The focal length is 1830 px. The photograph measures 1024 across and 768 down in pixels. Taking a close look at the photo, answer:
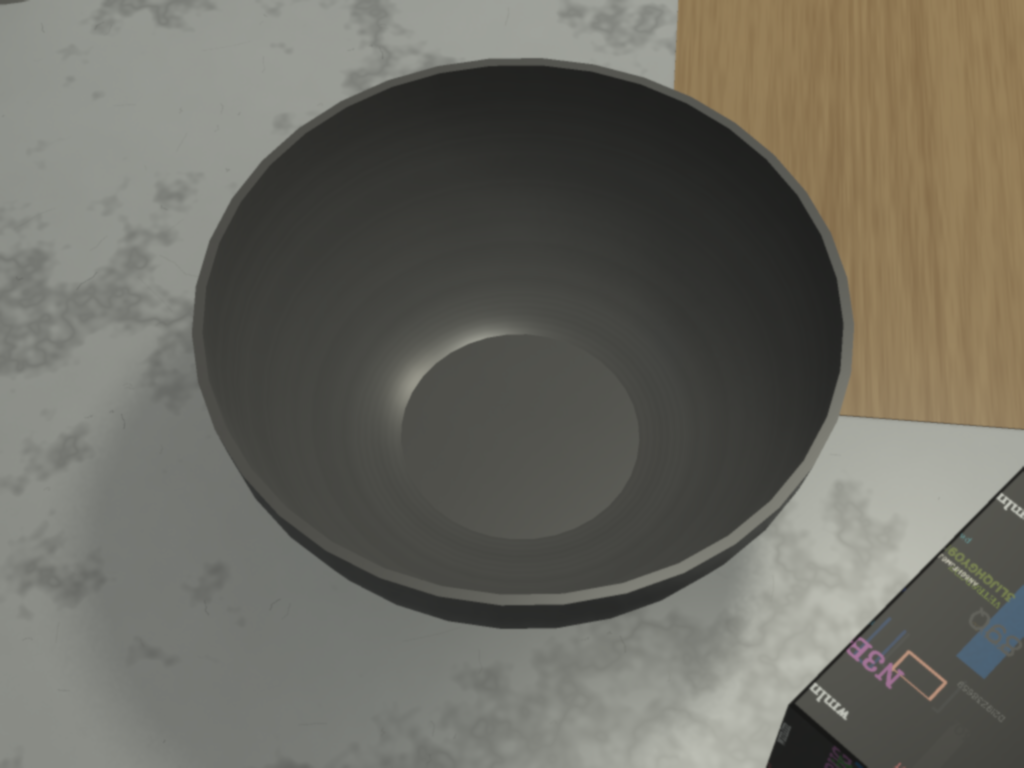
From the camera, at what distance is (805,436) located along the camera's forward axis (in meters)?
0.52

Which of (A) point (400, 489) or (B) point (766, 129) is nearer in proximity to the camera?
(A) point (400, 489)

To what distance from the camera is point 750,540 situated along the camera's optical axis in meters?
0.49

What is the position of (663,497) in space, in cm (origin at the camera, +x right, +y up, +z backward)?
(4.7, -3.5, -56.5)

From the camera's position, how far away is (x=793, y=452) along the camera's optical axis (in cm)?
52.8

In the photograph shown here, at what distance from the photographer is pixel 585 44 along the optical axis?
675 millimetres

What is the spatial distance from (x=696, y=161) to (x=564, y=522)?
0.394 ft

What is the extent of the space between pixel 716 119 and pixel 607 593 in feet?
0.54

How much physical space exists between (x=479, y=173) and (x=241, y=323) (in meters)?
0.10

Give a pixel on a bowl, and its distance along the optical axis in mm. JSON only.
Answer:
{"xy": [522, 340], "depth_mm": 600}

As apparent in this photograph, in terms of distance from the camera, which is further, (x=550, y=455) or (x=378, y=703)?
(x=550, y=455)

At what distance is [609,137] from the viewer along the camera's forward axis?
22.97 inches

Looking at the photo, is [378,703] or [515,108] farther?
[515,108]

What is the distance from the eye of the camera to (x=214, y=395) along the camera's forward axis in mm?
504

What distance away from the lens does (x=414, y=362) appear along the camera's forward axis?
0.59 meters

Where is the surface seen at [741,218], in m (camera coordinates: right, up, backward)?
(0.071, 0.051, -0.570)

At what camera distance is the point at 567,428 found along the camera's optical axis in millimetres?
582

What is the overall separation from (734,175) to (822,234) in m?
0.04
